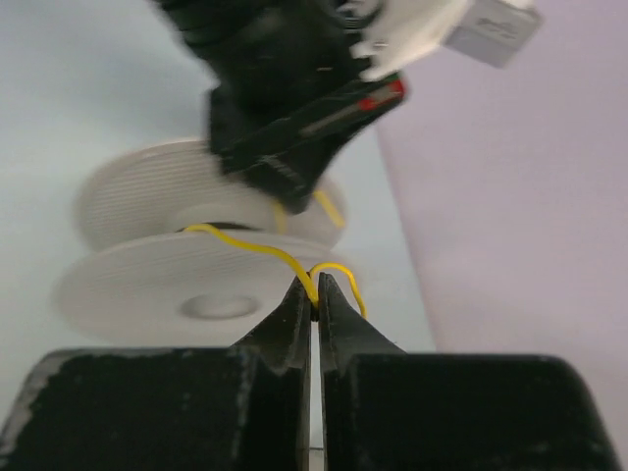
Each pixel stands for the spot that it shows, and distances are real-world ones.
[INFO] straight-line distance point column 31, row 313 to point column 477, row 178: 61.8cm
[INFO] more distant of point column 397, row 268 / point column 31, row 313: point column 397, row 268
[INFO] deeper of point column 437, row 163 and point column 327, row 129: point column 437, row 163
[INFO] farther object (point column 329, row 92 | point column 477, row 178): point column 477, row 178
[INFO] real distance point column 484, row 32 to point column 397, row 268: 54.5cm
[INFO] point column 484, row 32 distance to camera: 15.5cm
